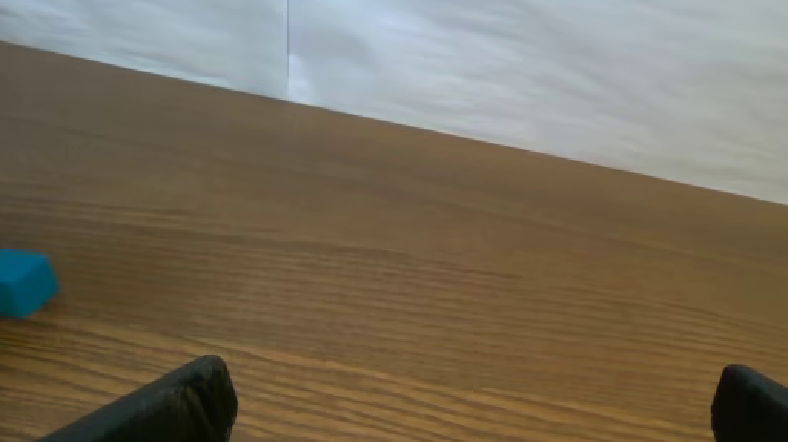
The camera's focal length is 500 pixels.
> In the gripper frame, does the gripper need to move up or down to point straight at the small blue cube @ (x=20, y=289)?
down
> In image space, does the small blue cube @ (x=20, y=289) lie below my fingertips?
no
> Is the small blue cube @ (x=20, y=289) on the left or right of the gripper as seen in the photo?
left
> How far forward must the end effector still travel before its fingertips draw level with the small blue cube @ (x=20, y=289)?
0.15m
